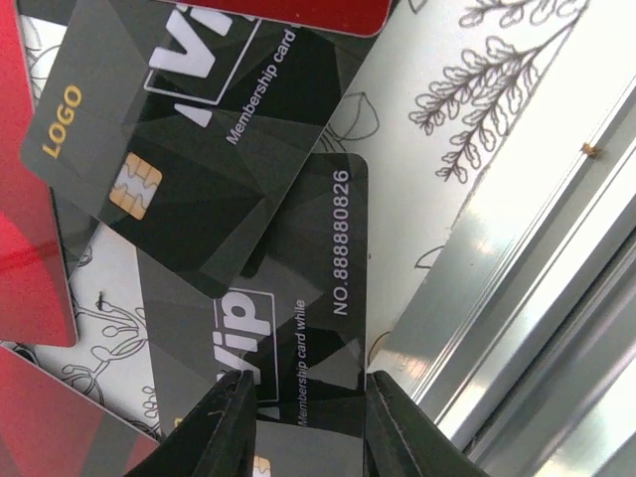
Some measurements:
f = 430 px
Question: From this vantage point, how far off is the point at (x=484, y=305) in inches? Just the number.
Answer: 3.3

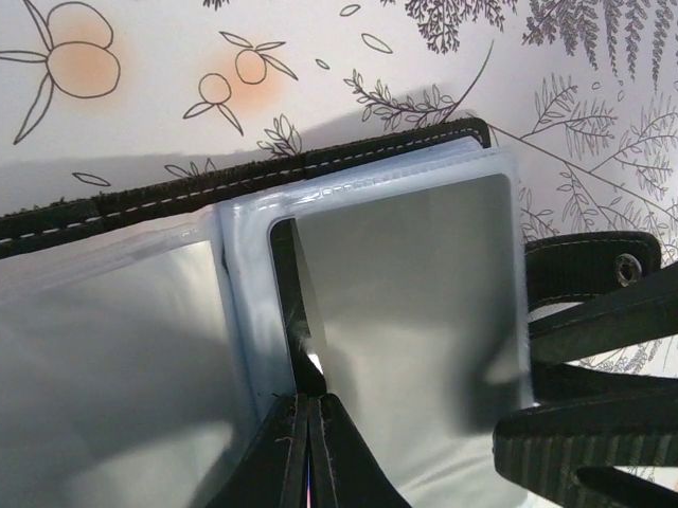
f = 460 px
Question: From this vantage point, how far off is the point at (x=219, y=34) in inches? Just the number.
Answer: 3.3

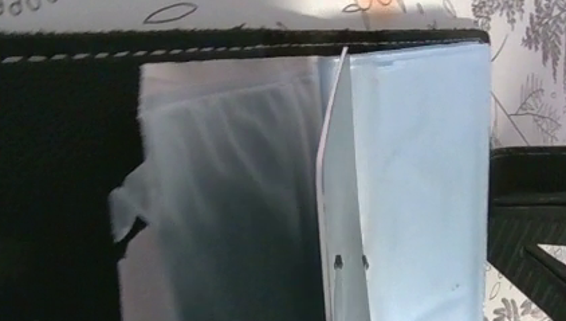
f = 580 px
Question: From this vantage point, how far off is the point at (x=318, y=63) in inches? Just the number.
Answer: 4.8

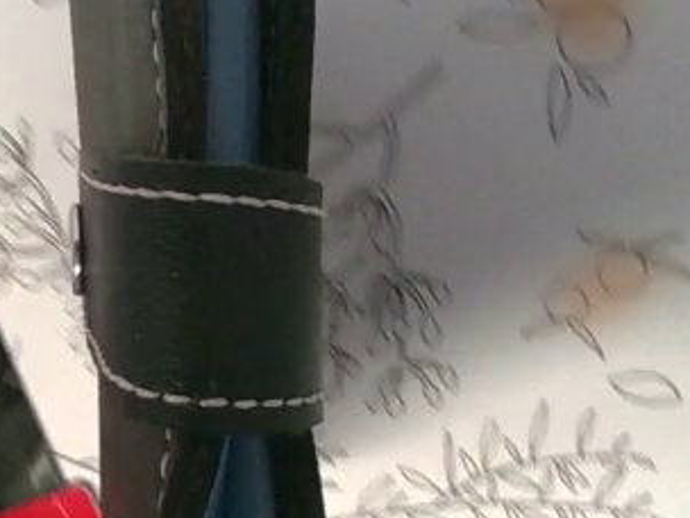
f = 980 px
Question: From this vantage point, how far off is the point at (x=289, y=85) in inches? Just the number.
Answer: 3.4

